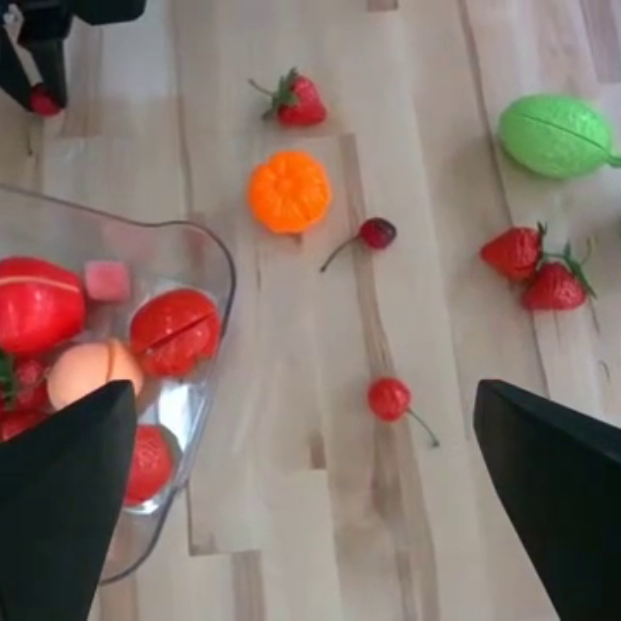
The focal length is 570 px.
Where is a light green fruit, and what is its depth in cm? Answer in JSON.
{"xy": [556, 131], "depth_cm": 34.2}
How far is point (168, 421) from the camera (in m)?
0.36
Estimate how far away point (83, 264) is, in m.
0.38
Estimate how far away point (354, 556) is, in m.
0.34
